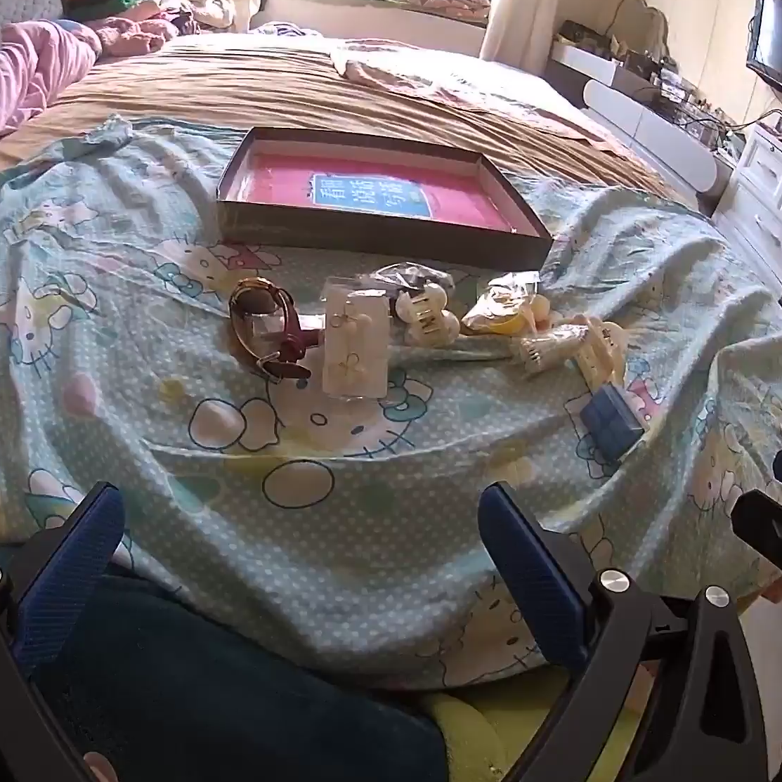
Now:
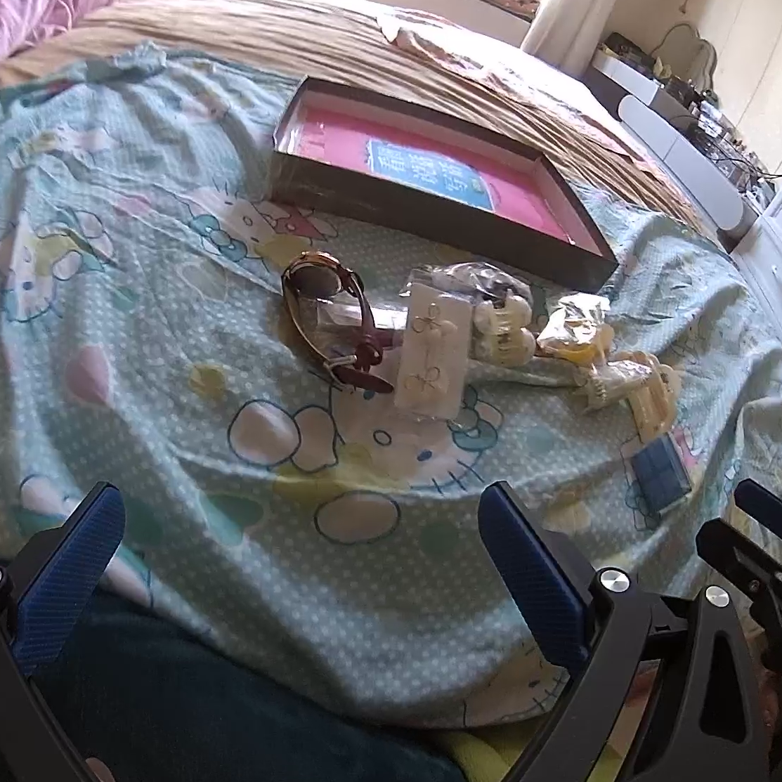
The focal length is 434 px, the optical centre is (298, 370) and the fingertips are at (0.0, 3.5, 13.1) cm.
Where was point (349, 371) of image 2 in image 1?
[275, 364]
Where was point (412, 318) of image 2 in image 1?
[330, 316]
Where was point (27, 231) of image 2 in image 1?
[25, 294]
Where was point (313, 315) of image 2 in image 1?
[251, 327]
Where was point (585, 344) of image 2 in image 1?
[509, 315]
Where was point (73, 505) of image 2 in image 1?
[73, 497]
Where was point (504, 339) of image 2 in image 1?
[427, 323]
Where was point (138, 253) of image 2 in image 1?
[115, 301]
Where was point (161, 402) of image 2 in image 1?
[137, 411]
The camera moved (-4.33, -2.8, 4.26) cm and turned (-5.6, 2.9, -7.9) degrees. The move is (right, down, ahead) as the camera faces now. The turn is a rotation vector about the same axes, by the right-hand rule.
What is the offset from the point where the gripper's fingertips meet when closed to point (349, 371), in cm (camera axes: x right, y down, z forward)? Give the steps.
In image 1: (275, 364)
Lens distortion: small
With the camera's turn undone = (275, 364) rotated by (5.6, -2.9, 7.9) degrees = (257, 317)
Shift in x = 257 − 349 = -92 px
Pixels from centre = 257 − 298 = -41 px
Depth = (focal length × move right − pixels from centre × move ahead) / shift = (434 × (-4.33) − (-41) × 4.26) / (-92) = (-1879.22 − (-174.66)) / (-92) = -1704.56 / (-92) = 18.5 cm
Right of the camera = (x − centre x) × depth / focal length = (349 − 298) × 18.5 / 434 = 2.2 cm
Down from the camera = (y − centre y) × depth / focal length = (371 − 370) × 18.5 / 434 = 0.0 cm
Offset = (right, down, depth) − fingertips = (2.2, 0.0, 18.5) − (0.0, 3.5, 13.1) = (2.2, -3.5, 5.4) cm
Would the fingertips close on that exact spot? no
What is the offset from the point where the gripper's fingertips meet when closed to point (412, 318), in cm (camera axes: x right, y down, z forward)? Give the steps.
In image 1: (330, 316)
Lens distortion: small
With the camera's turn undone = (330, 316) rotated by (5.6, -2.9, 7.9) degrees = (319, 276)
Shift in x = 319 − 412 = -93 px
Pixels from centre = 319 − 298 = 21 px
Depth = (focal length × move right − pixels from centre × move ahead) / shift = (434 × (-4.33) − 21 × 4.26) / (-93) = (-1879.22 − 89.46) / (-93) = -1968.68 / (-93) = 21.2 cm
Right of the camera ≈ 5.8 cm
Down from the camera ≈ -2.6 cm
Offset = (right, down, depth) − fingertips = (5.8, -2.6, 21.2) − (0.0, 3.5, 13.1) = (5.8, -6.1, 8.1) cm
Would the fingertips close on that exact spot? no
